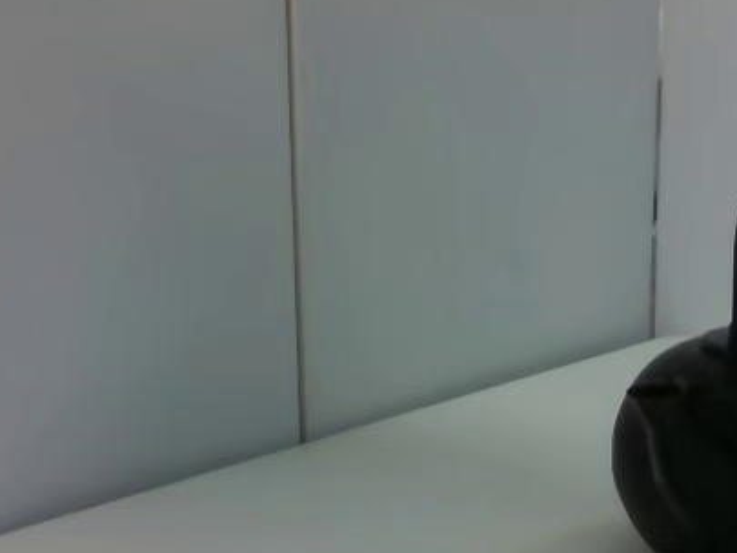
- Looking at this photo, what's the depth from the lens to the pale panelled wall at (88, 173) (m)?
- 0.501 m
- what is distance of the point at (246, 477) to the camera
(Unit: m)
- 0.554 m
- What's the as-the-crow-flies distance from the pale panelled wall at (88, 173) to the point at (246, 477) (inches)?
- 6.7 in
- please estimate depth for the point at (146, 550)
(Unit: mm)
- 456 mm
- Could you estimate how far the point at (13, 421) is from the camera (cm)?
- 48.1 cm
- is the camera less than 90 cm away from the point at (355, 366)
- Yes
